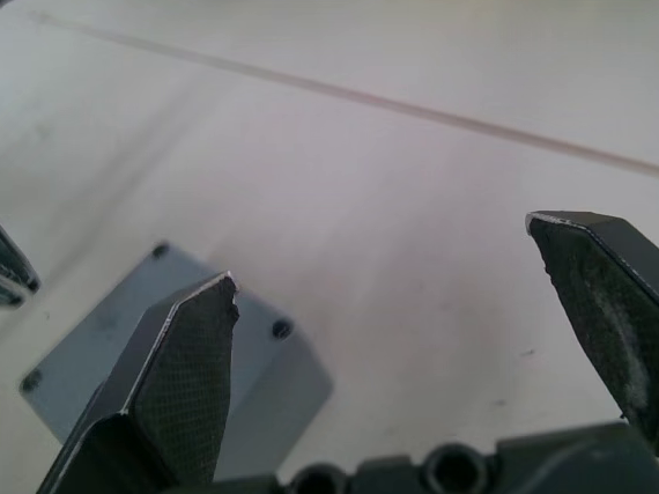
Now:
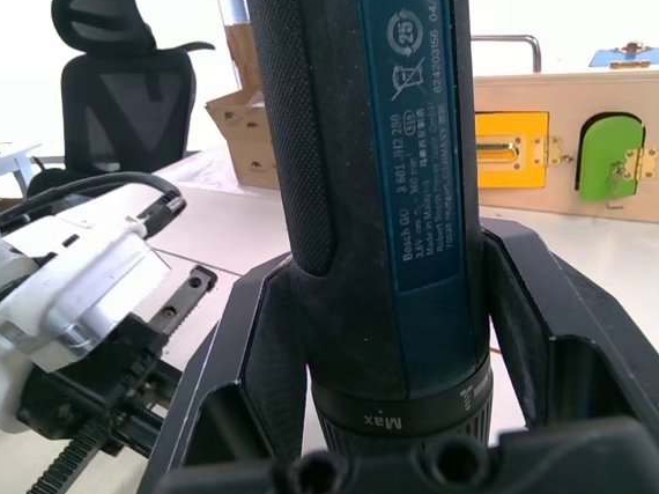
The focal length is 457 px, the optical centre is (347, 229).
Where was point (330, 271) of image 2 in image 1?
moved
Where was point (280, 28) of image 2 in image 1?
moved
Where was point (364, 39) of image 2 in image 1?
moved
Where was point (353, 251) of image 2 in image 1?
moved
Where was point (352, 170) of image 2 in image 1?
moved
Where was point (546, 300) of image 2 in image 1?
on the gripper
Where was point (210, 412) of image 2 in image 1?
on the gripper
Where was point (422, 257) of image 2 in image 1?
moved
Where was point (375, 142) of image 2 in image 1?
moved
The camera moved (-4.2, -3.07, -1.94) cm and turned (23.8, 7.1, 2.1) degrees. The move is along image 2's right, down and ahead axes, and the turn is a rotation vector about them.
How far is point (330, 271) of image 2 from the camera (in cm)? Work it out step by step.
Match in image 1: it moved, so can't triangulate
Depth by eye ≈ 7.5 cm
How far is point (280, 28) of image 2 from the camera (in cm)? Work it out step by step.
Match in image 1: it moved, so can't triangulate
Depth by eye ≈ 6.4 cm
